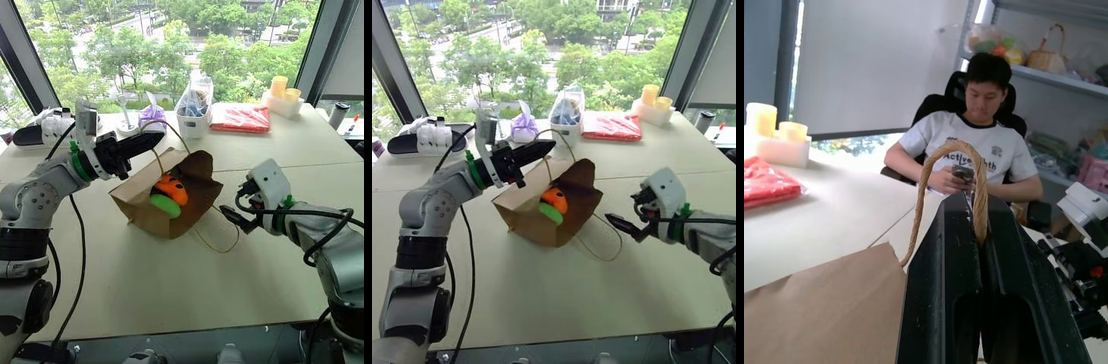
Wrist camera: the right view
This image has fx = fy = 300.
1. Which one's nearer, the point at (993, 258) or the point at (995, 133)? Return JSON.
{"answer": "point at (993, 258)"}
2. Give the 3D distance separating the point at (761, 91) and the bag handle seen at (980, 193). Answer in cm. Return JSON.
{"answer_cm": 104.4}
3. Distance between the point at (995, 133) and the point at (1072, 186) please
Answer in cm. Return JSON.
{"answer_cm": 92.0}
